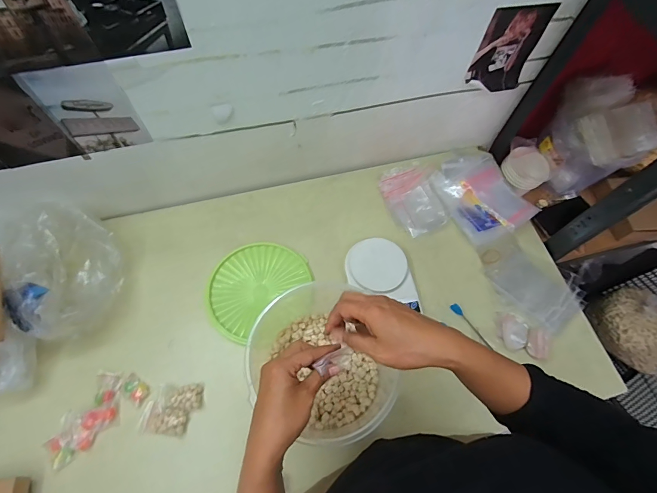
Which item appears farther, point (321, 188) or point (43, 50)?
point (321, 188)

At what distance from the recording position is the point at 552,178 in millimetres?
883

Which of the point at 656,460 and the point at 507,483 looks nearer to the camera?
the point at 507,483

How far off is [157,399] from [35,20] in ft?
1.877

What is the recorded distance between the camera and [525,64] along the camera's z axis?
67.1 centimetres

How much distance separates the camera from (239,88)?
22.27 inches

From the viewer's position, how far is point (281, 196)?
0.789 meters

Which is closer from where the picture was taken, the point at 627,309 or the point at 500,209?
the point at 500,209

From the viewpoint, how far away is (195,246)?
0.755 metres

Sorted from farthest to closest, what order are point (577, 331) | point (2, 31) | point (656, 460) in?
point (577, 331), point (2, 31), point (656, 460)

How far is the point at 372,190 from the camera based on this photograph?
81.0 centimetres

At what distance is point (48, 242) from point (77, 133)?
8.07 inches

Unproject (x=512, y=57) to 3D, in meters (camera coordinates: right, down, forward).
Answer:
(0.339, -0.349, 0.639)

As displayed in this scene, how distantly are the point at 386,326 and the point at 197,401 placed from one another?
429 millimetres

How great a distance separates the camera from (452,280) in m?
0.724

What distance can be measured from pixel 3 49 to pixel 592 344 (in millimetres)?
1048

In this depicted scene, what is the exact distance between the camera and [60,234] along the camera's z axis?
65.1 centimetres

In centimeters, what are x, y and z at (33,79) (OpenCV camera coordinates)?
(-40.0, -22.6, 47.0)

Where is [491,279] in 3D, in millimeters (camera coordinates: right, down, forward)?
(343, 70, 727)

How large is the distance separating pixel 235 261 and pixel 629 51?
3.024 feet

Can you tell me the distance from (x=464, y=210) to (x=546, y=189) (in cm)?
33.5

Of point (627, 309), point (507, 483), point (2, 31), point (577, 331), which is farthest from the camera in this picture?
point (627, 309)

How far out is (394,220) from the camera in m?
0.776
